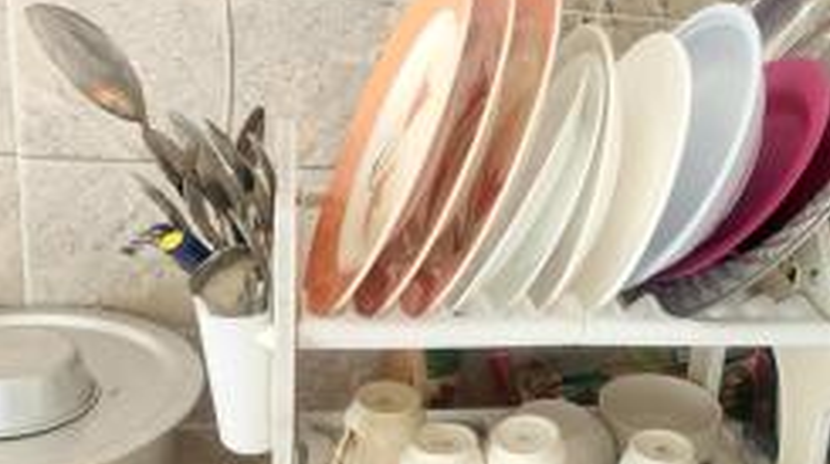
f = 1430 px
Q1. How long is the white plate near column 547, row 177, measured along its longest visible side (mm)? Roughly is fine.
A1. 186mm

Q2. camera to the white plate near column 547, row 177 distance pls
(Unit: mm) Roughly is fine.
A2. 863mm

